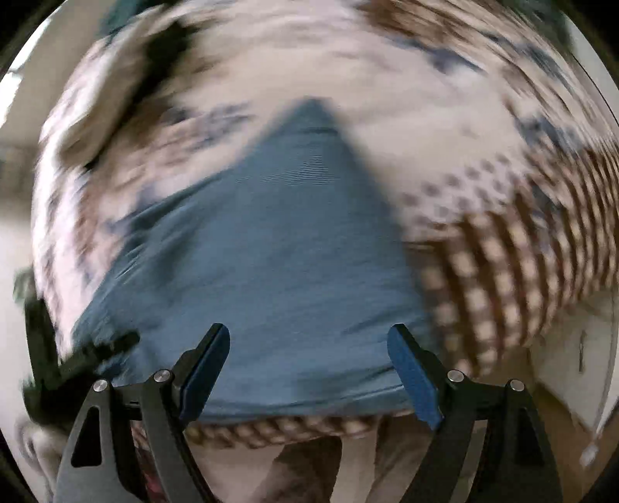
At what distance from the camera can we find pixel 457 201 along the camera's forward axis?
0.177m

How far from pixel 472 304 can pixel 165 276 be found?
30.0 centimetres

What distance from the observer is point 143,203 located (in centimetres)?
27.6

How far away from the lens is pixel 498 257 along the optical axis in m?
0.166

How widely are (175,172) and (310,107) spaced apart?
0.617ft

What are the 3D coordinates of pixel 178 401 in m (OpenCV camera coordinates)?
(-0.046, 0.049, 0.064)

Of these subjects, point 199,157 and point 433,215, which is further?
point 199,157

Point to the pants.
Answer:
(263, 263)

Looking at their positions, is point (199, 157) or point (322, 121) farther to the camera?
point (199, 157)

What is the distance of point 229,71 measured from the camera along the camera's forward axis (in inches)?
9.56

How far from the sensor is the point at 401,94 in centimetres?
18.7

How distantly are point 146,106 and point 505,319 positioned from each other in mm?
610

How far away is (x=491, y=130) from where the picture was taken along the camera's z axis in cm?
16.1

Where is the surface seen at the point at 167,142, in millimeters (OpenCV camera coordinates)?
(-202, -173, 267)

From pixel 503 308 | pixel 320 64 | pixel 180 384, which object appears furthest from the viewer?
pixel 320 64

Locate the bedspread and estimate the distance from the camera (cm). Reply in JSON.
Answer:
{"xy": [484, 128], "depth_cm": 16.3}

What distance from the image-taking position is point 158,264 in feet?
0.709

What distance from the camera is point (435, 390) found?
6.7 cm

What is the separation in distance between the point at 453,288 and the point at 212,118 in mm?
329
